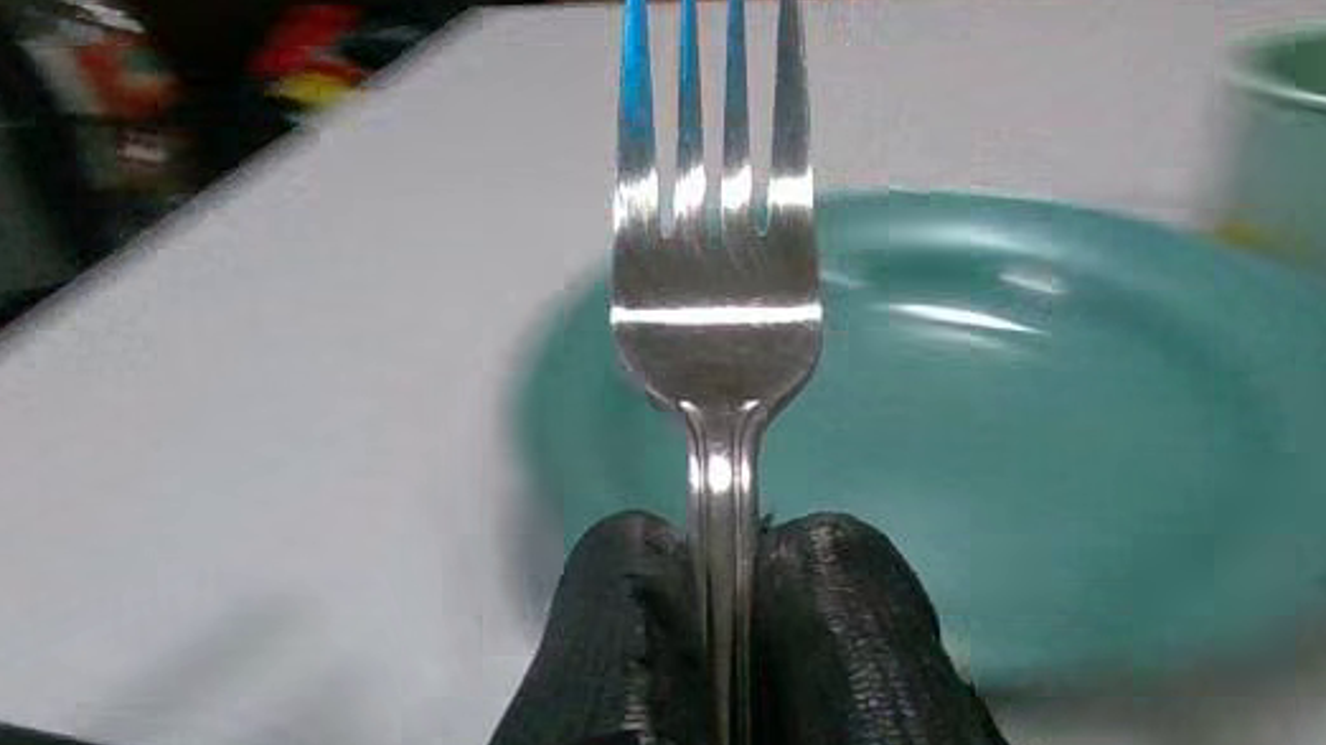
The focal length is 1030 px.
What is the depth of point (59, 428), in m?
0.36
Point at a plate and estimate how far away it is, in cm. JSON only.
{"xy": [1111, 423], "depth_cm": 28.2}
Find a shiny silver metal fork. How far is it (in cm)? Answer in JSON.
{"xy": [715, 291], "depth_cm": 11.6}
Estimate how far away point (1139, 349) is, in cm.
29.6
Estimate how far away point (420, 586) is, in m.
0.27
